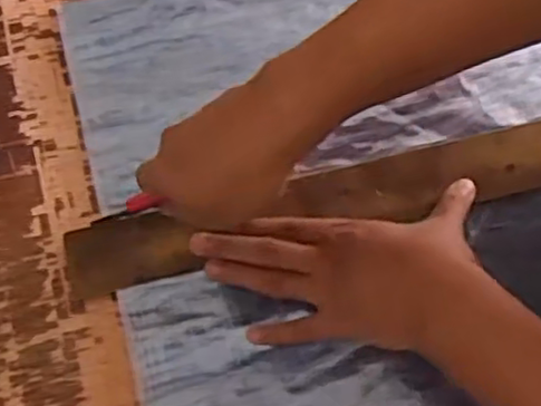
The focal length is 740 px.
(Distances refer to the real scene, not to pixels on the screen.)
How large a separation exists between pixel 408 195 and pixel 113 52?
24.1cm

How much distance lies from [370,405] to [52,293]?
0.23 meters

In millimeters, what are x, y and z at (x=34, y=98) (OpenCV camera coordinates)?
(-177, -78, 552)

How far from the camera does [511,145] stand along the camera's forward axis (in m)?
0.54

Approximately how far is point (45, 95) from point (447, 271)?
0.32 meters

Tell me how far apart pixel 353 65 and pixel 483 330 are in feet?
0.53

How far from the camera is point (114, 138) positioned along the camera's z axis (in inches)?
21.16

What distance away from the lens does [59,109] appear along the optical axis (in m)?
0.55

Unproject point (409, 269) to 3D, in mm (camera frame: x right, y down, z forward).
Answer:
(83, 39, 442)

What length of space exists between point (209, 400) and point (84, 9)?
0.30 metres

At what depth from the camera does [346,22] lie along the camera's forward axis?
37.4 cm

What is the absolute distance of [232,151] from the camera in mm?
418

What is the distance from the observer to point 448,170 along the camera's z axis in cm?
53.9

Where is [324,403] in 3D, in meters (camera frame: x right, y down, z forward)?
(0.037, 0.137, 0.511)

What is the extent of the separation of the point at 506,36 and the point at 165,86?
0.869 ft

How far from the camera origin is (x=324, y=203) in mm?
533

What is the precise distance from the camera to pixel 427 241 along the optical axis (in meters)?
0.46

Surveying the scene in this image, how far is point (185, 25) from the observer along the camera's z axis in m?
0.56
